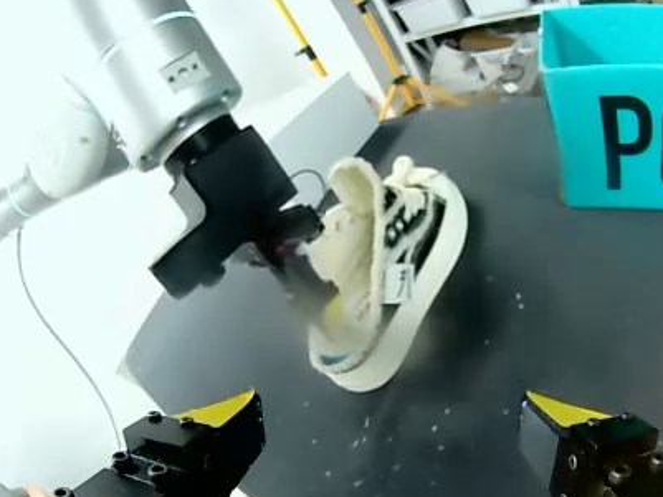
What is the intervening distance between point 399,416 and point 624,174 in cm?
30.3

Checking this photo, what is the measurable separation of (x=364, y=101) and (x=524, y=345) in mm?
578

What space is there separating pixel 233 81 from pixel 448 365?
10.83 inches

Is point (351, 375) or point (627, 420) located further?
point (351, 375)

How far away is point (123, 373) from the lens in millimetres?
1213

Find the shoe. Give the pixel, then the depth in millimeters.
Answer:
[392, 274], 293 millimeters

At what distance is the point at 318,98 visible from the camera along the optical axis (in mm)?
577

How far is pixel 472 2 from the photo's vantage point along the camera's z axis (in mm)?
1588

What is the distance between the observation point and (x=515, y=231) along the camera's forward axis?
322mm

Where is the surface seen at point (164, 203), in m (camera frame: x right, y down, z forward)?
(-0.798, -0.220, 1.523)

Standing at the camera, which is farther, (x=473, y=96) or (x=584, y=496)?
(x=473, y=96)

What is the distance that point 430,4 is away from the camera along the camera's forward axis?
174.3 centimetres

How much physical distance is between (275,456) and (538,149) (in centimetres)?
47.8

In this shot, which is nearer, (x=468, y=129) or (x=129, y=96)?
(x=129, y=96)

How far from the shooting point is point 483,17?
163.8 centimetres

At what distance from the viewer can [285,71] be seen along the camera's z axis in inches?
75.27

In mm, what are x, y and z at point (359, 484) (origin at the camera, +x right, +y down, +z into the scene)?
(15, 189, 235)

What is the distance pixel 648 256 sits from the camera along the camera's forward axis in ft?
0.697
